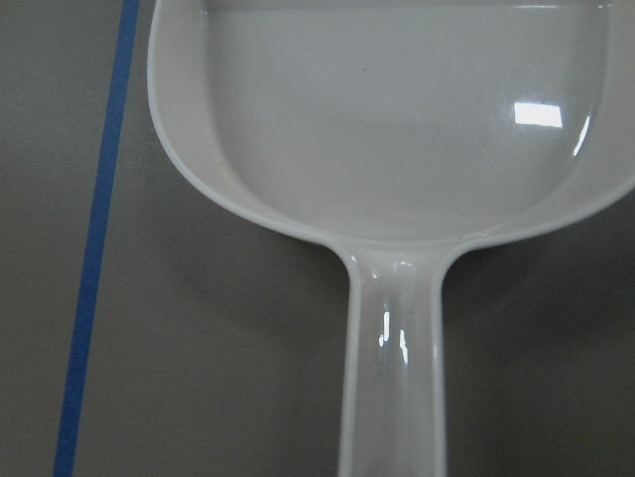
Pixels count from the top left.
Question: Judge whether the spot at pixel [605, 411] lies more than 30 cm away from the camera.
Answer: No.

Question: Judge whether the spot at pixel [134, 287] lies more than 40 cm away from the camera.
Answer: No.

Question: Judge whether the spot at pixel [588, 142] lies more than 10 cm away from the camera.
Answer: Yes.

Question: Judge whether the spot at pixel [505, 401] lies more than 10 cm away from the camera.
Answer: Yes.

